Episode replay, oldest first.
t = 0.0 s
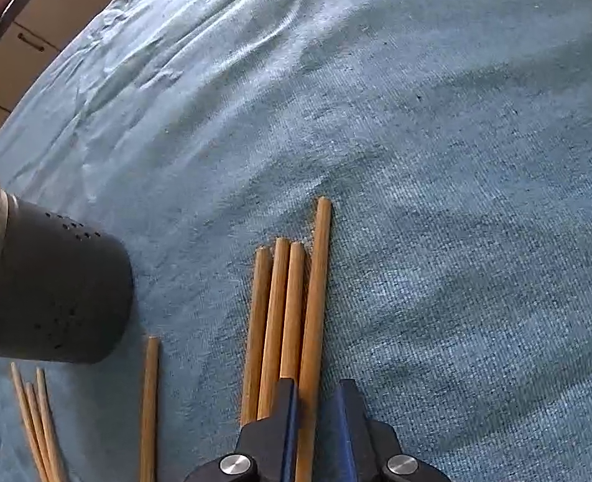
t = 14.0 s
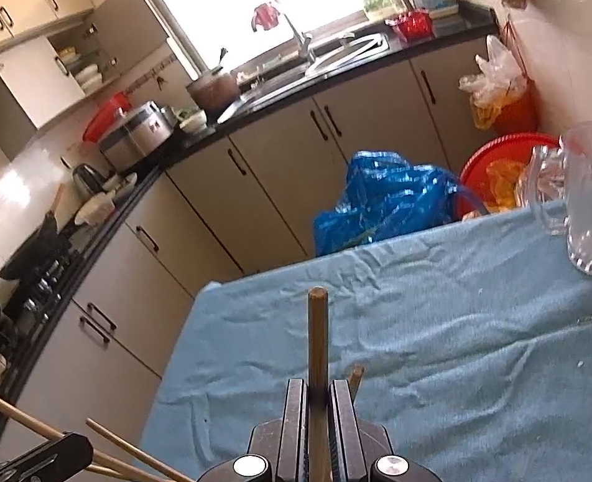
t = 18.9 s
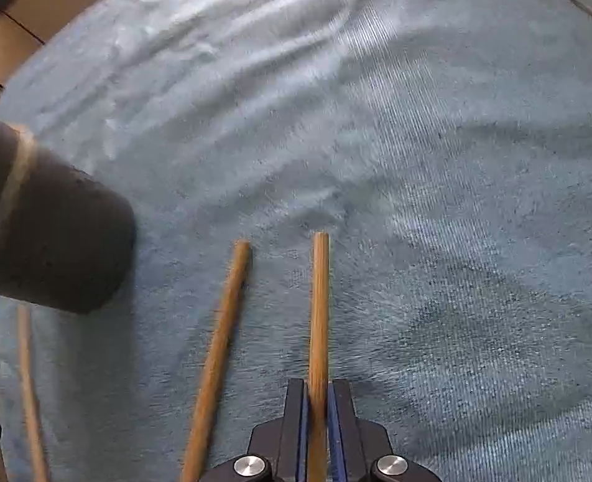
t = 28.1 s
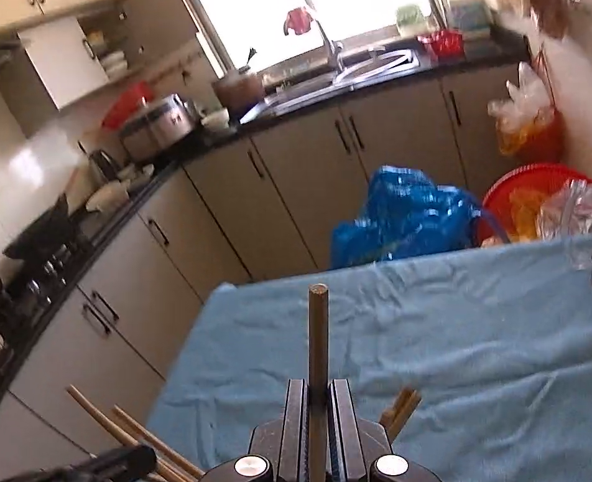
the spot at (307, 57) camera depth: 70.6 inches
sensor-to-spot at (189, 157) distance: 61.4 inches
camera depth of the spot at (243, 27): 69.3 inches
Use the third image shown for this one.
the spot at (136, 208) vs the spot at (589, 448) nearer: the spot at (589, 448)
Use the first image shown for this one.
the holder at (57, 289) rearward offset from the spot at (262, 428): 1.9 inches
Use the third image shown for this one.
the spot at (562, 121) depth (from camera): 5.3 inches
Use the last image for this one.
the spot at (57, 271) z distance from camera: 42.6 inches
